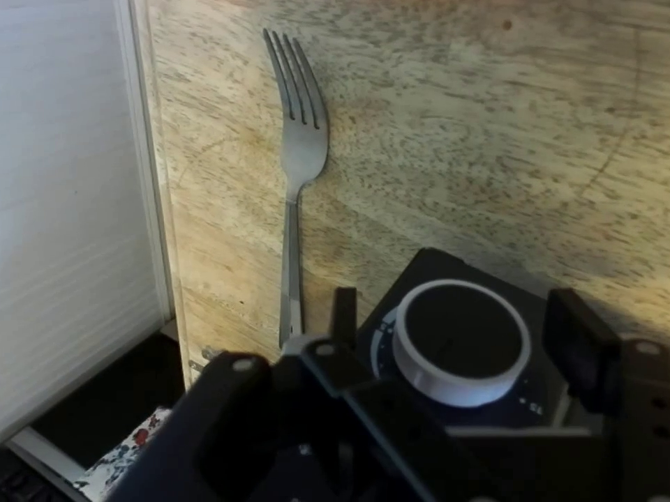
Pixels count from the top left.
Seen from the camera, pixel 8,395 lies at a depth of 65 in.
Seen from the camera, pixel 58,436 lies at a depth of 66 in.
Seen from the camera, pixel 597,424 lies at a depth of 6 in.
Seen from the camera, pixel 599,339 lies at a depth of 5 in.
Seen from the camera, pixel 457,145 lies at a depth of 8 in.
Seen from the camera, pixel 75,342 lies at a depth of 70 in.
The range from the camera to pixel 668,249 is 7 in.
